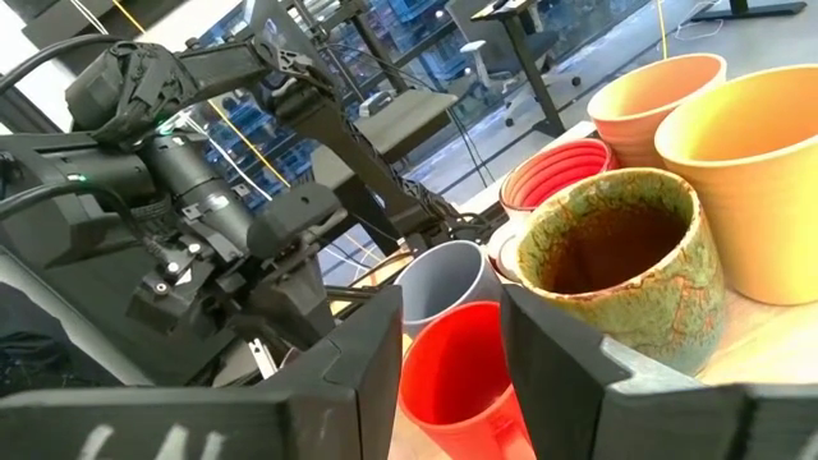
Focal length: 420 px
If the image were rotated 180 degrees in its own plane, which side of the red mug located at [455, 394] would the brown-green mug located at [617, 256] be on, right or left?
left
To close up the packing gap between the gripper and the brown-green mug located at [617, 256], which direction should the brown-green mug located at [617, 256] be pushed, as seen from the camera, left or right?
left
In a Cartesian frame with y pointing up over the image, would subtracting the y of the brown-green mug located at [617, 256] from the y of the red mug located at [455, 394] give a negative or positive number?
negative
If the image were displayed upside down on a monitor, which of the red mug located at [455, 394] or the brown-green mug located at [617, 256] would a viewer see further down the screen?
the brown-green mug
